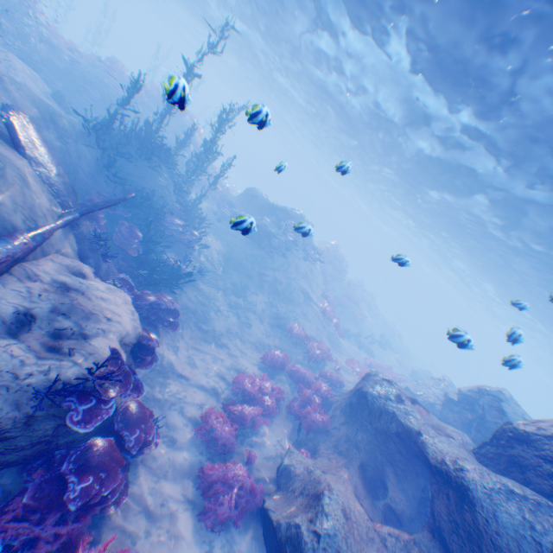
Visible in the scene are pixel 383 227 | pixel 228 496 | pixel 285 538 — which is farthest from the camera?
pixel 383 227

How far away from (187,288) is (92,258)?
16.6 feet

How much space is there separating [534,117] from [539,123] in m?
0.29

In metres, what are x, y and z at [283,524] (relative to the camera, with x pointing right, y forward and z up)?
(0.15, 5.80, -5.21)

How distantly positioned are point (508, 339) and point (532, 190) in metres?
9.70

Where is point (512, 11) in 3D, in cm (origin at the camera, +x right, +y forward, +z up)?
(638, 746, 715)

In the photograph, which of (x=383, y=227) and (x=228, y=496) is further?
(x=383, y=227)

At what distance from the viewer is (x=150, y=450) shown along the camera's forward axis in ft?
21.0

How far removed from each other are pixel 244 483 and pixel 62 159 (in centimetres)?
1141

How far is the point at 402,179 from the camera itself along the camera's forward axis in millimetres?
24500

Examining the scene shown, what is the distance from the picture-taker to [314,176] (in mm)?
74000

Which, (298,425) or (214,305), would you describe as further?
(214,305)

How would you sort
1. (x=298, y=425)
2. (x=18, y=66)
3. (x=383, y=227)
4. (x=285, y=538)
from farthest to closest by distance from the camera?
(x=383, y=227) > (x=18, y=66) > (x=298, y=425) > (x=285, y=538)

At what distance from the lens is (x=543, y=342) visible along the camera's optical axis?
34.0 m

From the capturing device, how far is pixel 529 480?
5.96 meters

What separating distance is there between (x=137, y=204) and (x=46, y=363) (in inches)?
341

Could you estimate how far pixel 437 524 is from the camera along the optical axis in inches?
241

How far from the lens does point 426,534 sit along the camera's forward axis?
245 inches

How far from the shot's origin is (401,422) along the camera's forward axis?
855 cm

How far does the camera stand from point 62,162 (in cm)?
929

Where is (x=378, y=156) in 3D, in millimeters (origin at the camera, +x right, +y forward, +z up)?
(9009, 24328, 10530)

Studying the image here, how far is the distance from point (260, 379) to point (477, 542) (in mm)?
7645

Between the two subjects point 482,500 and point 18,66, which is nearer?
point 482,500
